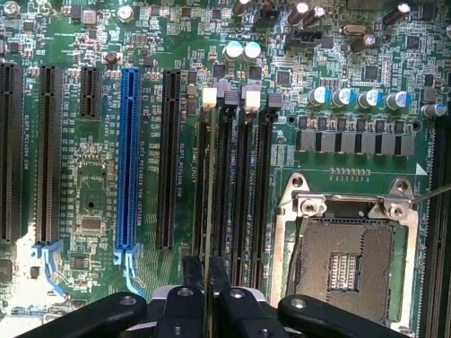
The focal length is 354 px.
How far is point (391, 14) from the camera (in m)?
0.174
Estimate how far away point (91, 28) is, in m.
0.179
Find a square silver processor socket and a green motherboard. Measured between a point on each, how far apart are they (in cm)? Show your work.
Square silver processor socket: pixel (344, 264), depth ≈ 18.5 cm
Green motherboard: pixel (157, 40), depth ≈ 18.0 cm
Difference in the image plane ≈ 15.2 cm
Depth difference = 18.5 − 18.0 = 0.5 cm
Straight-line distance = √(difference in the image plane² + depth difference²) = √(15.2² + 0.5²) = 15.2 cm
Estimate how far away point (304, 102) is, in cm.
18.2
